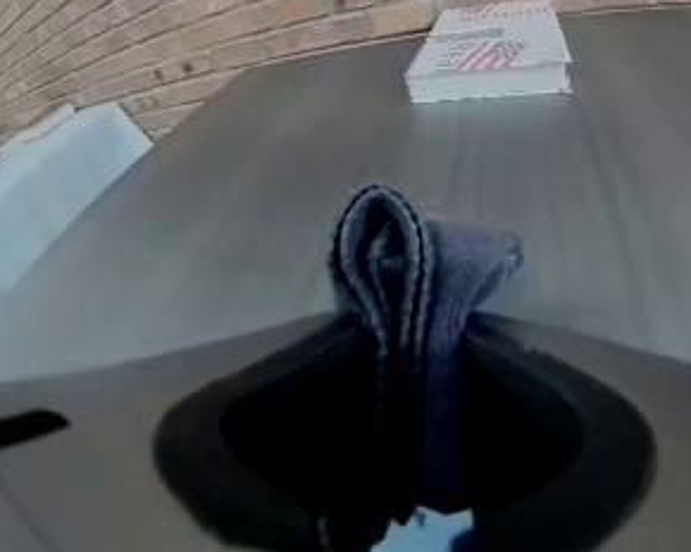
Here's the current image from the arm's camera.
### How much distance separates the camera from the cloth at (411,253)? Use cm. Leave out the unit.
10.2

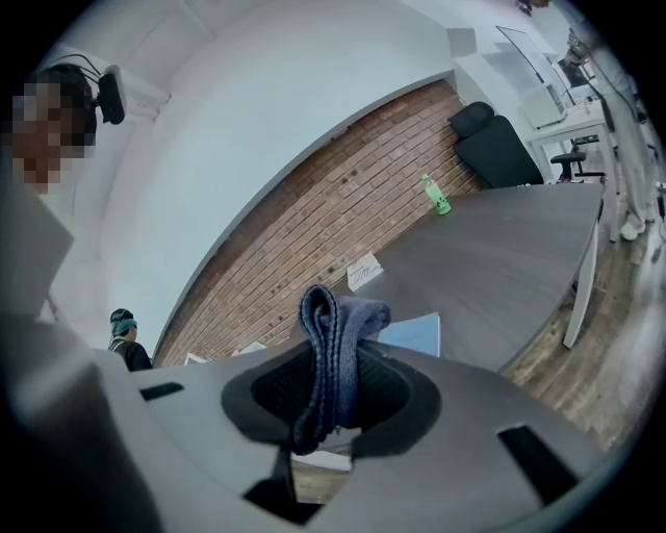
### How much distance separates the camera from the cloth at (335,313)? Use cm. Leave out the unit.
9.7

